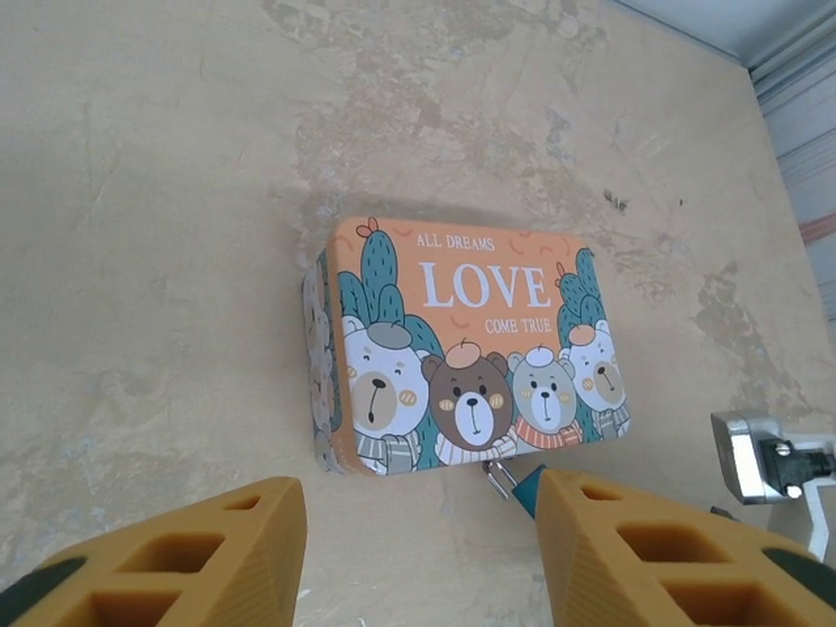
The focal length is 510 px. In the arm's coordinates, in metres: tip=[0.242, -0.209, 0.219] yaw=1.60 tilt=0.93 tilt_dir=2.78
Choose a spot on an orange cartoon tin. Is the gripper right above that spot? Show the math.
Orange cartoon tin: at (460, 340)
Where the gripper would land: (234, 506)
Error right in the image ≈ 0.090 m
Error up in the image ≈ 0.082 m
Image right, in the arm's axes = (cos(yaw), sin(yaw)) = (cos(1.60), sin(1.60)) = (-0.029, 1.000)
Image up, in the arm's axes = (-sin(yaw), cos(yaw)) = (-1.000, -0.029)
Move = error right · image right + error up · image up = 0.090 · (-0.029, 1.000) + 0.082 · (-1.000, -0.029) = (-0.085, 0.088) m
New position = tip + move = (0.242, -0.209) + (-0.085, 0.088) = (0.157, -0.121) m
Distance to move = √((-0.085)² + 0.088²) = 0.122 m
Lined up (within 0.02 m)? 0.122 ≥ 0.02, so no
